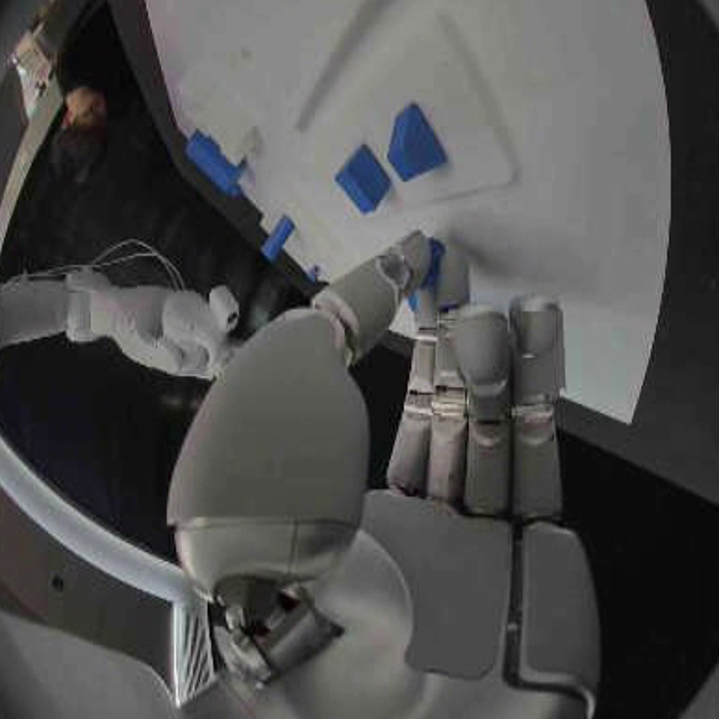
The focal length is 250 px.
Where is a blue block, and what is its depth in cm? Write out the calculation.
Location: (416, 149)
Edge pixels: (396, 119), (427, 172)
Apparent size = √((427 - 396)² + (172 - 119)²) = 61 px
Physical size ≈ 1.9 cm
Depth = focal length × physical size / apparent size = 250 × 1.9 / 61 = 7.8 cm
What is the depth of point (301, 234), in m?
0.238
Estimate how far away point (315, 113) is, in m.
0.108
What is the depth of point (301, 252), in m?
0.292
